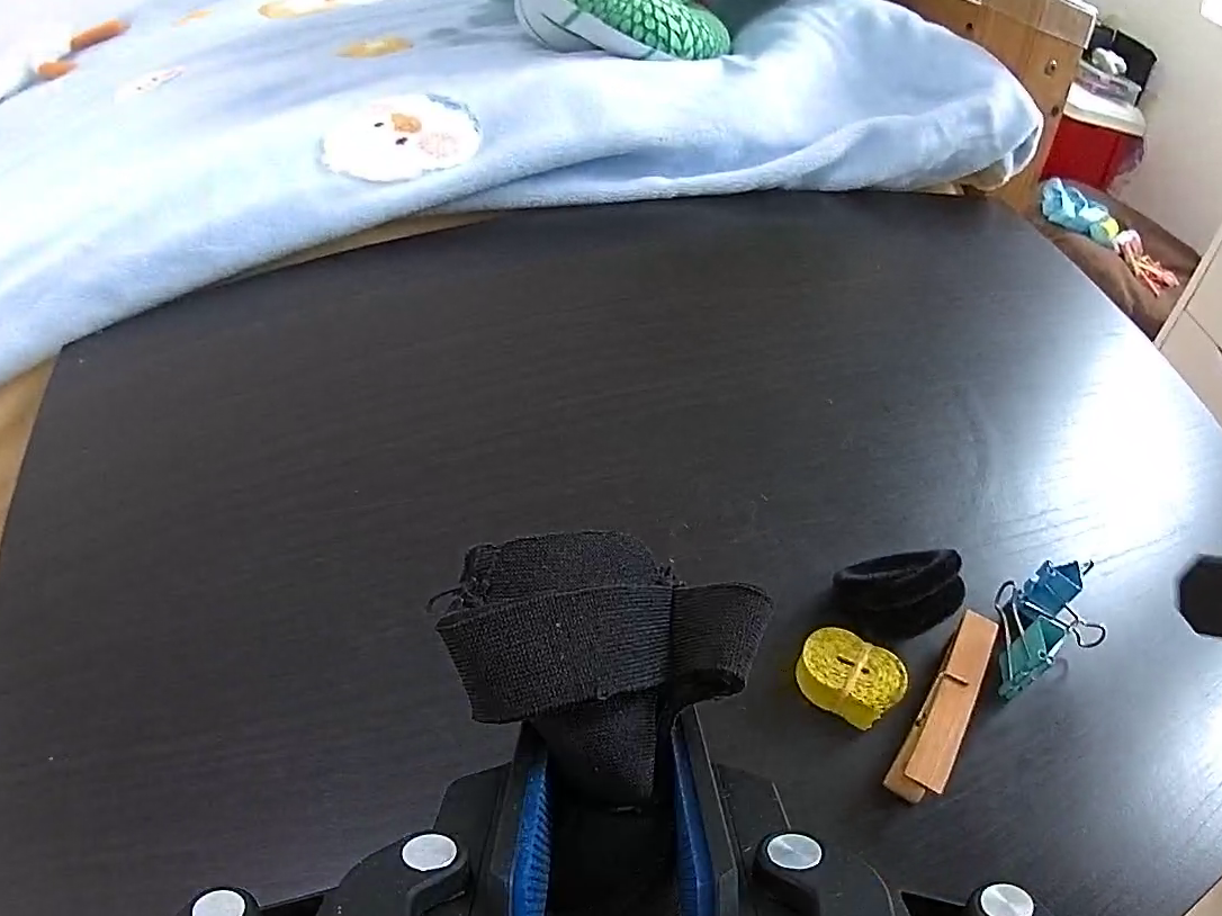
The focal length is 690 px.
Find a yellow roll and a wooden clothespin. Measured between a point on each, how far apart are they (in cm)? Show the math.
Yellow roll: at (855, 680), depth ~ 17.4 cm
Wooden clothespin: at (930, 751), depth ~ 16.4 cm
Offset in the image plane ~ 2.7 cm
Depth offset = 17.4 - 16.4 = 1.0 cm
Distance = sqrt(offset in the image plane**2 + depth offset**2) = sqrt(2.7**2 + 1.0**2) = 2.9 cm
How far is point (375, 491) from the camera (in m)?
0.22
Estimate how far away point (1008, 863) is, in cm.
15.6
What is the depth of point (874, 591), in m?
0.18
